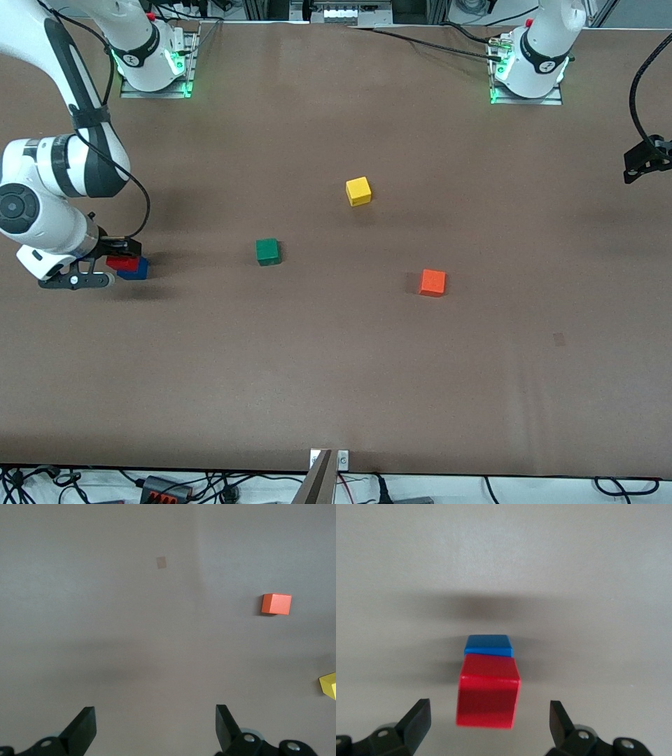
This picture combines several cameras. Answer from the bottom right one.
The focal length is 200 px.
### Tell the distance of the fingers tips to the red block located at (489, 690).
The fingertips are 1.2 centimeters from the red block located at (489, 690).

